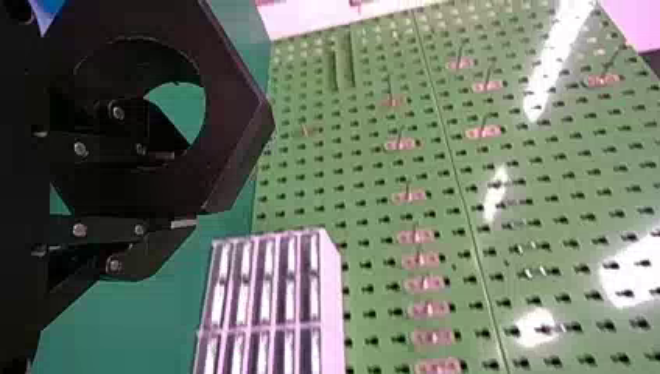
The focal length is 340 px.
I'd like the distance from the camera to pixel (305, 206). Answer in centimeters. 81.9 centimeters.
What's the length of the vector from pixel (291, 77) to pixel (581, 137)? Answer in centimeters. Roughly 81.3 centimeters.
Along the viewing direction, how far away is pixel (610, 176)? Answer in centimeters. 68.8 centimeters or so.
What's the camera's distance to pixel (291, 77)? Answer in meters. It's about 1.094 meters away.
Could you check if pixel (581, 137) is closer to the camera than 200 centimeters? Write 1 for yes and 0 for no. 1
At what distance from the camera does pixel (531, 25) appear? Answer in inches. Looks like 37.9 inches.
